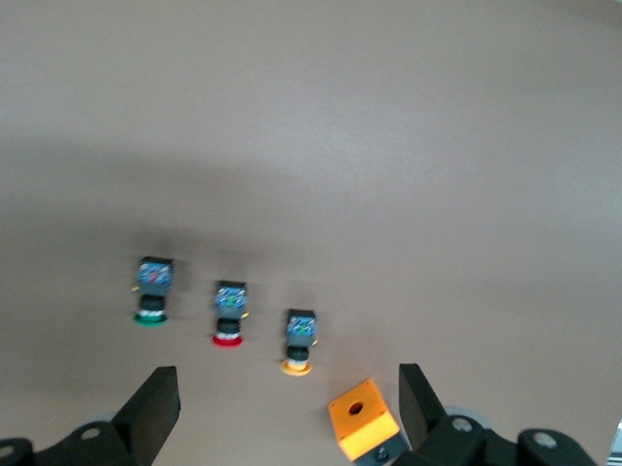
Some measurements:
What's the distance between the orange box located at (364, 420) and the yellow button located at (299, 342)?
[a] 18 millimeters [b] 65 millimeters [c] 124 millimeters [d] 34 millimeters
[c]

Work out how far the surface at (604, 321) is from the surface at (166, 193).
[a] 2265 millimeters [b] 1203 millimeters [c] 639 millimeters
[c]

Estimate how far from the lens the surface at (98, 30) is.
[a] 396 millimeters [b] 567 millimeters
[a]

I'd like the distance from the camera to the orange box located at (364, 420).
[a] 459 millimeters [b] 919 millimeters
[a]

Estimate the distance between the camera and the surface at (423, 449).
[a] 169 millimeters [b] 94 millimeters
[b]

So how much further back is the surface at (604, 321) than the yellow button located at (299, 342), then?
[a] 81 millimeters [b] 127 millimeters
[a]

Is the surface at (188, 101) in excess of 200 millimeters from the lens?
[a] Yes [b] No
[a]

